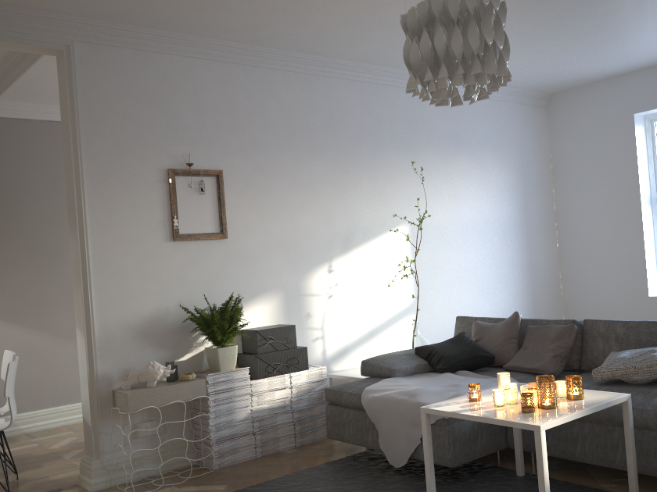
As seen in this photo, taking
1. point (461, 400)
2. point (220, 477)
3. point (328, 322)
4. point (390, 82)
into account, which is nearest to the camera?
point (461, 400)

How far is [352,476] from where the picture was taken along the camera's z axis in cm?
391

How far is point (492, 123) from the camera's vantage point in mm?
6604

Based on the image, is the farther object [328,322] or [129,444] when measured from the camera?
[328,322]

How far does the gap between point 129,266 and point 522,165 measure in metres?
4.16

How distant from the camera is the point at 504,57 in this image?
2.24 metres

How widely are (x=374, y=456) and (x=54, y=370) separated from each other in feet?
10.5

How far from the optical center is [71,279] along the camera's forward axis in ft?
20.3

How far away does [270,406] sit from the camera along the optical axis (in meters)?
4.57

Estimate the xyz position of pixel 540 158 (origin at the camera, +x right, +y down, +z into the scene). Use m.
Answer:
(2.16, -0.90, 7.04)

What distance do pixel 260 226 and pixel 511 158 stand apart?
9.88 ft

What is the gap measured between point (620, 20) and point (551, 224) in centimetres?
260

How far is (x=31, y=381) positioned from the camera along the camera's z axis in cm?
593

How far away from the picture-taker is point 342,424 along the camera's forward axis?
4326 millimetres

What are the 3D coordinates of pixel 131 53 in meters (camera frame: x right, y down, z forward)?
(-1.24, -1.22, 4.42)

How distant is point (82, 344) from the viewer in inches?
164

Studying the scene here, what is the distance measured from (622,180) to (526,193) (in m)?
0.89

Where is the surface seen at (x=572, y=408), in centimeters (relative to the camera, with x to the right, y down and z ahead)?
(107, 71, 300)

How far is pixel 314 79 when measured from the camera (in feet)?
17.4

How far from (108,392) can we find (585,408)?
2.72 m

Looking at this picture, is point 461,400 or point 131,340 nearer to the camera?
point 461,400

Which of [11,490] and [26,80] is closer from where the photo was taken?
[11,490]

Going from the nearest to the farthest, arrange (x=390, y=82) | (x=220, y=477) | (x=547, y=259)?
(x=220, y=477) < (x=390, y=82) < (x=547, y=259)
